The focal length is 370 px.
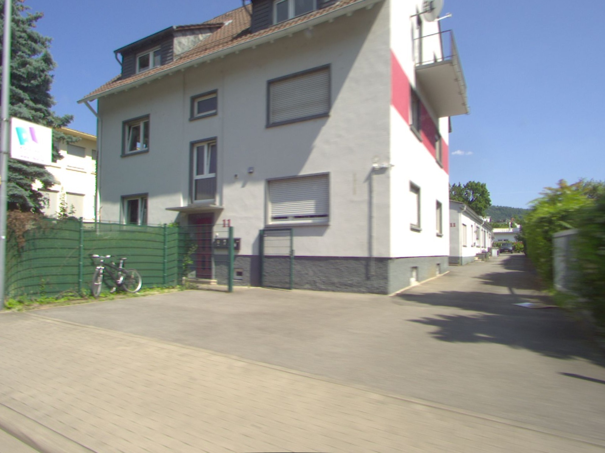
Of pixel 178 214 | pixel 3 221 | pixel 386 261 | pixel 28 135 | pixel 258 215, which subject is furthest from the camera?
pixel 178 214

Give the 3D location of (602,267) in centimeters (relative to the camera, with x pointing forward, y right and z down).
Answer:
(522, 407, 54)

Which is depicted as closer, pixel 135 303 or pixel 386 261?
pixel 135 303

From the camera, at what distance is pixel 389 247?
9672 millimetres

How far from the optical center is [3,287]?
6.91m

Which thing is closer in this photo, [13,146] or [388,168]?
[13,146]

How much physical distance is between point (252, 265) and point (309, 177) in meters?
3.23

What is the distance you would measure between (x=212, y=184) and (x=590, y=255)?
10.7m

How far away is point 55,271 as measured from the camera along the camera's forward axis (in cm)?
819

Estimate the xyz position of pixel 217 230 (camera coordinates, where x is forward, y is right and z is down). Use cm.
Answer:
(1248, -290, 14)

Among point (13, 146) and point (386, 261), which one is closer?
point (13, 146)

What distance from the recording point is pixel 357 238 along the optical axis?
33.1ft

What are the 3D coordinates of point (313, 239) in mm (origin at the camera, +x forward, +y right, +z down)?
(10741, 314, 355)

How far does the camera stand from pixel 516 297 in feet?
33.3

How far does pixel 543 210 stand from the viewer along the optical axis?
41.6 feet

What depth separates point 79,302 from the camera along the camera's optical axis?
7.97 meters

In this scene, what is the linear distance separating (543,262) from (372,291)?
23.4ft

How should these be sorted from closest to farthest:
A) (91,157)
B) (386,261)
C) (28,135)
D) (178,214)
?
(28,135) < (386,261) < (178,214) < (91,157)

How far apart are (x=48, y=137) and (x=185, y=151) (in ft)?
19.1

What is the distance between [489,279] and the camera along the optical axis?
15.6 meters

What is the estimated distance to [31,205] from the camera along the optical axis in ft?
45.4

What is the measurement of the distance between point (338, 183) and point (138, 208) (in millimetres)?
9858

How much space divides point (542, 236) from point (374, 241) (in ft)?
19.8
